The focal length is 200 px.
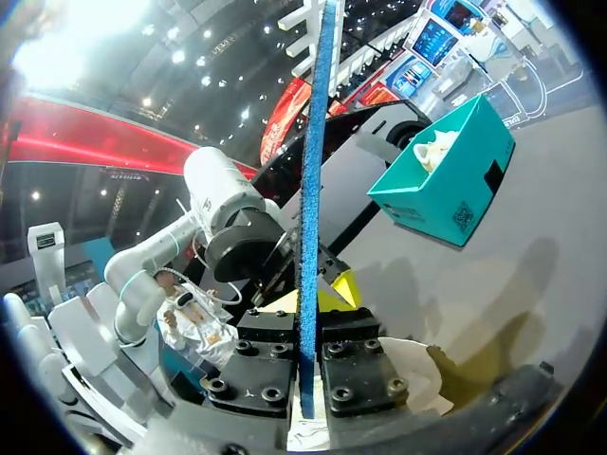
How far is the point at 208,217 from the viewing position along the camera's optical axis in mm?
268

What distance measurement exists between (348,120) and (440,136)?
234.0cm

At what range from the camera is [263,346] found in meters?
0.07

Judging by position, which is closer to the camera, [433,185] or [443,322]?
[443,322]

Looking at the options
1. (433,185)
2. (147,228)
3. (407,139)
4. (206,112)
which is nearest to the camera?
(433,185)

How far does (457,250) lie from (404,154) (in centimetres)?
42.5

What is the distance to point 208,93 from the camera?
13.330 ft

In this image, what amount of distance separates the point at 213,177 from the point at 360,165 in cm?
247.8

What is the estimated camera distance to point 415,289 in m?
0.31

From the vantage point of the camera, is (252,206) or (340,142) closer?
(252,206)

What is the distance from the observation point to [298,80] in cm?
530.8

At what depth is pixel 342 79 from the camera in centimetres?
563.6

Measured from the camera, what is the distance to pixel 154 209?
16.446 feet

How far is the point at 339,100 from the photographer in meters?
5.79

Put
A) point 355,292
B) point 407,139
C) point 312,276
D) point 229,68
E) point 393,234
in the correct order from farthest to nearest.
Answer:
point 229,68 → point 407,139 → point 393,234 → point 355,292 → point 312,276

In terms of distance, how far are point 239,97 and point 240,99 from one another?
7.8 centimetres

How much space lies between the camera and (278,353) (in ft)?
0.21

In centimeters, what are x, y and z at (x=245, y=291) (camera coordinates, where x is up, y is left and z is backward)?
(-101.3, 86.1, -255.7)

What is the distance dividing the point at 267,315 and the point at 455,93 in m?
6.26

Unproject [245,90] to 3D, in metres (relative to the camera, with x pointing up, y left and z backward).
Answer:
(3.659, 1.787, -4.733)

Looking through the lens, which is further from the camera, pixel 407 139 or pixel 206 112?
pixel 206 112

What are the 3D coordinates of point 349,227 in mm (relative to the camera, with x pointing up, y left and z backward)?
(-117, -558, -2641)

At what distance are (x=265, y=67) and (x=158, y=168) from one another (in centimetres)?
410.1
